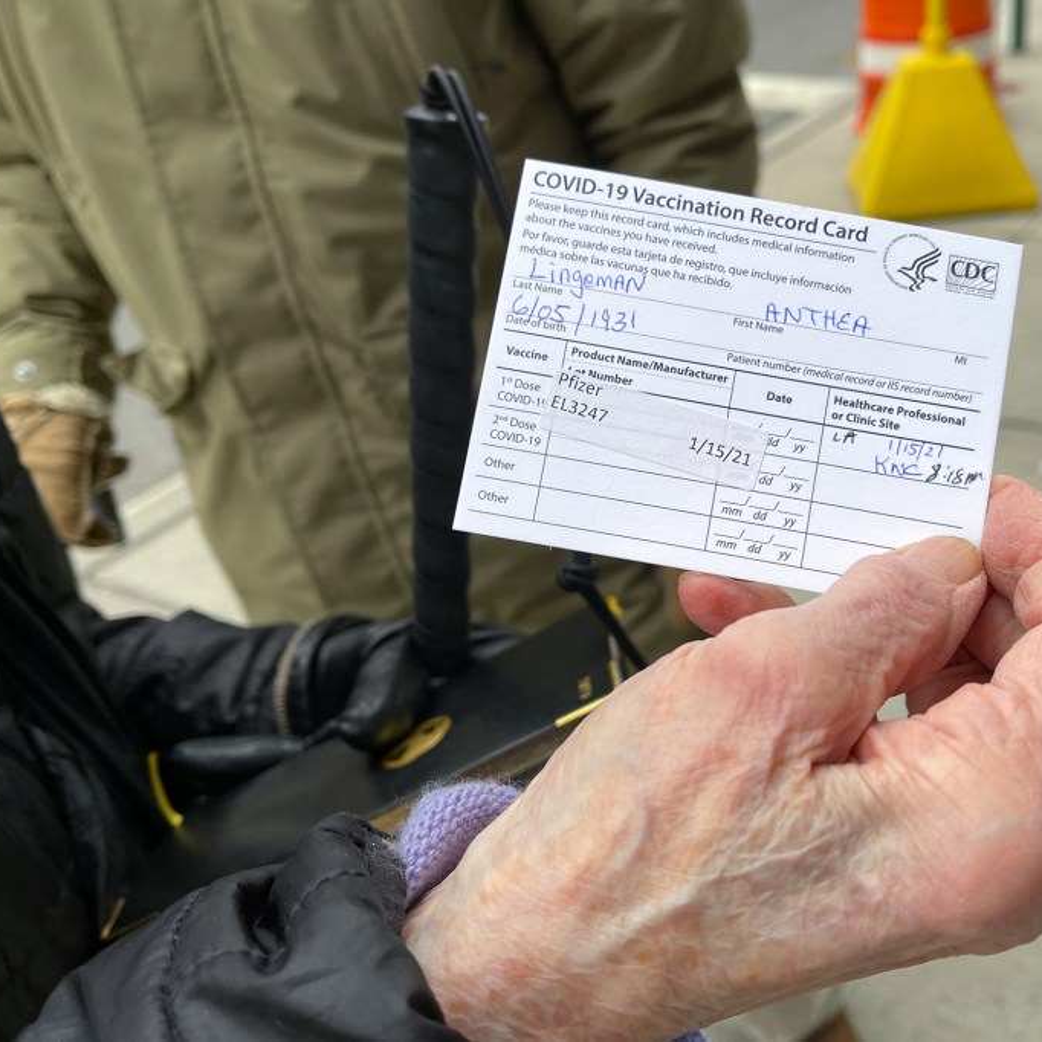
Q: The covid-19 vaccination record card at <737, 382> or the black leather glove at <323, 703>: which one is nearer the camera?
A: covid-19 vaccination record card
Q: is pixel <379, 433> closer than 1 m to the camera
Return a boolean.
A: true
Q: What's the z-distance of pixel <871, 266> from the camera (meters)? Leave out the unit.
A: 0.304
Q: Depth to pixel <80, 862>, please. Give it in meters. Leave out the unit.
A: 0.360
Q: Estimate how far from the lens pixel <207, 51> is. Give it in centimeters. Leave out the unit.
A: 46.6
